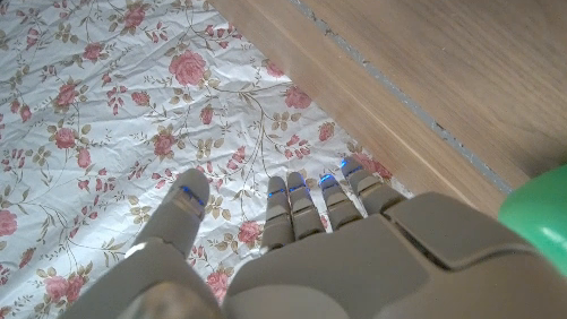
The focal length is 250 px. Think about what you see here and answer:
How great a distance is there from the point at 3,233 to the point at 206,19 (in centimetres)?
65.6

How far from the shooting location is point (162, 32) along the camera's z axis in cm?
65.9

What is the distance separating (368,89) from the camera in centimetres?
34.8

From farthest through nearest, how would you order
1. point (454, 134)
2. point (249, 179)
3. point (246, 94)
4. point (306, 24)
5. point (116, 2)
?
point (116, 2), point (246, 94), point (249, 179), point (306, 24), point (454, 134)

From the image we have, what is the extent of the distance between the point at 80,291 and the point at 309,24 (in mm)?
679

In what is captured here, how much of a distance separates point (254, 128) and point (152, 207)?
280 mm

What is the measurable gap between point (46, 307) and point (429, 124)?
82.3 cm

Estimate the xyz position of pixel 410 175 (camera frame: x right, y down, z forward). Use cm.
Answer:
(23.6, 2.8, 45.2)

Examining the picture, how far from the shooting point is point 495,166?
253mm

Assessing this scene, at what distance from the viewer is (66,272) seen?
0.593m

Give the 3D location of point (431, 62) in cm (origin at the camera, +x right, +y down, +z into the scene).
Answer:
(13.4, -7.9, 22.3)

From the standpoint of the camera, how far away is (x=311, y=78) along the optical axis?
0.486 metres

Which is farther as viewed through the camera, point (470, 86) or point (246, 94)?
point (246, 94)

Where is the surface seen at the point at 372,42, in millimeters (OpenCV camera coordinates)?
(95, -113, 268)

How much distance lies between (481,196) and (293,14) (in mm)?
338

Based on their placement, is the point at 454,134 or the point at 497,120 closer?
the point at 497,120

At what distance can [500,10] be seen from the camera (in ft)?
0.496

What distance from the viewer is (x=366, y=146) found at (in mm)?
524

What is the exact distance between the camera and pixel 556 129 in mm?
173

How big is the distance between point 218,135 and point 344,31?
0.372 meters

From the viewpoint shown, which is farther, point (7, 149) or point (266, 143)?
point (7, 149)

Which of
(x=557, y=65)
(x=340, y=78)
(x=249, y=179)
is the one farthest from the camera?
(x=249, y=179)

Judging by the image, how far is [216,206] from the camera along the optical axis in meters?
0.555
